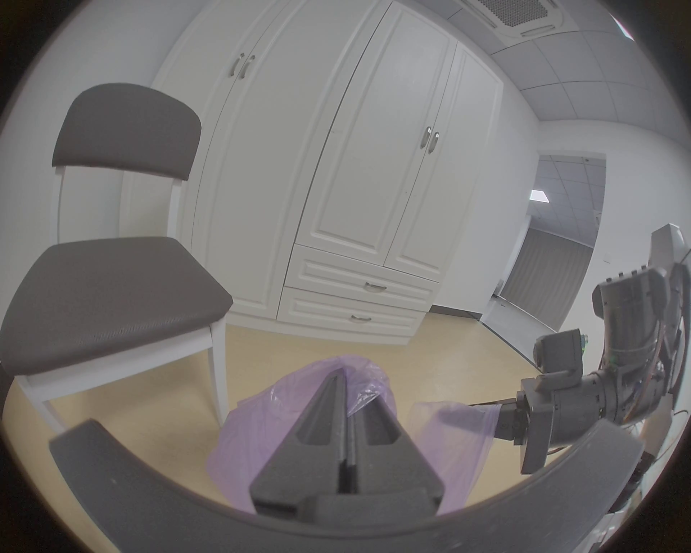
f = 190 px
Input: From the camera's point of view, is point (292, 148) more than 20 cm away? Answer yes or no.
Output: yes
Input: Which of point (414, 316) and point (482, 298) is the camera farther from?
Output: Point (482, 298) is further.
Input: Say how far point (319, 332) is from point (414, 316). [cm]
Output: 52.8 cm or so.
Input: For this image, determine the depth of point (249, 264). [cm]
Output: It's roughly 68.1 cm from the lens.
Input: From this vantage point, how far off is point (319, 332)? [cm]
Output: About 90.2 cm from the camera.
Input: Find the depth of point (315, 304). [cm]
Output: Approximately 82.3 cm.
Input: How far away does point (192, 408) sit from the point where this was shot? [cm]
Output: Its depth is about 37.5 cm.
